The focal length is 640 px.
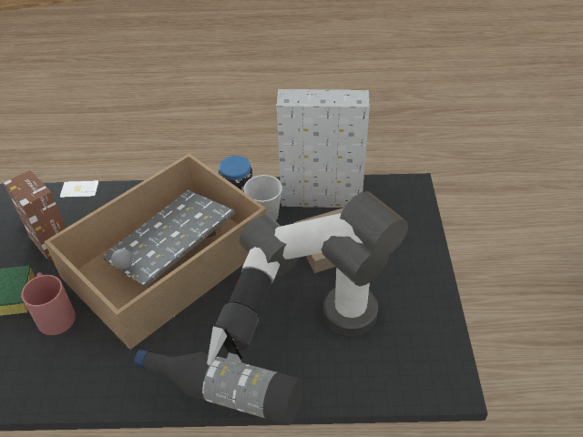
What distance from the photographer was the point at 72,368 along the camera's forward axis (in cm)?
123.3

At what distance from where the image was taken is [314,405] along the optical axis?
1168mm

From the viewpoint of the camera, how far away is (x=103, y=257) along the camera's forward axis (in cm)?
136.4

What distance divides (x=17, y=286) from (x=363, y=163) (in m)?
0.780

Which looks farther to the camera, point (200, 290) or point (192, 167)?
point (192, 167)

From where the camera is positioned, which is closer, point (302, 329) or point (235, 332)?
point (235, 332)

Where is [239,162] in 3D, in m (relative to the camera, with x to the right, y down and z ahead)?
(-0.123, -0.131, 1.491)

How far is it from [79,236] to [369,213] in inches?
25.10

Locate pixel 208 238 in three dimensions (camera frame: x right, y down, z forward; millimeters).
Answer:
(-191, 47, 1452)

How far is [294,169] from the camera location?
1.433m

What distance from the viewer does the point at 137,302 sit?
119.7 centimetres

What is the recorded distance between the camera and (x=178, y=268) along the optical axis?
1.244 m

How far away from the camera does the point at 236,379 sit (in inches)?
41.11

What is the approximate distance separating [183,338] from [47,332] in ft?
0.901

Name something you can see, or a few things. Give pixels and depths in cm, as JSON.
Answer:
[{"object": "mug", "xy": [53, 311], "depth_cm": 123.9}, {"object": "cup", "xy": [265, 192], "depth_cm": 149.2}, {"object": "box", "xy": [322, 146], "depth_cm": 137.9}, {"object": "book", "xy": [170, 236], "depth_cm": 135.3}]

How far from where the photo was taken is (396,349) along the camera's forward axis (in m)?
1.246

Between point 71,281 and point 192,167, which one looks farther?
point 192,167

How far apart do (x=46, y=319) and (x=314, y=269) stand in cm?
55.1
